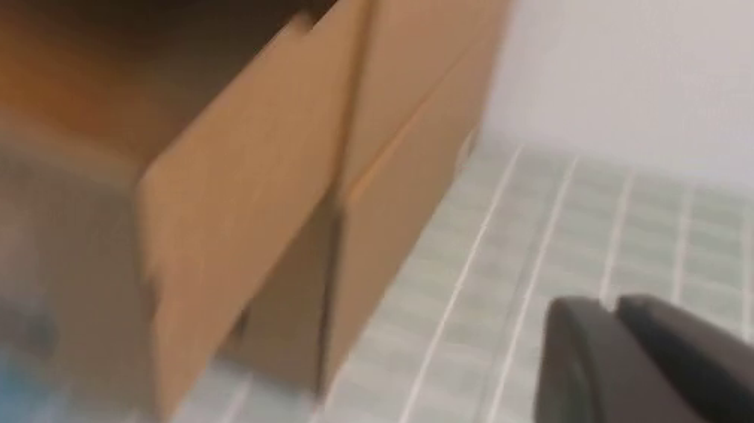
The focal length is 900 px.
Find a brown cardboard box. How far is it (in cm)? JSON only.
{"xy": [298, 331], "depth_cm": 51.3}
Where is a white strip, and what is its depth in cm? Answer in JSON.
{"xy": [566, 179], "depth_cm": 74.9}
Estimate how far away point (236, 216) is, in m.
0.35
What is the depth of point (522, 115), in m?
0.78
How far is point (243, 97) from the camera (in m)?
0.32
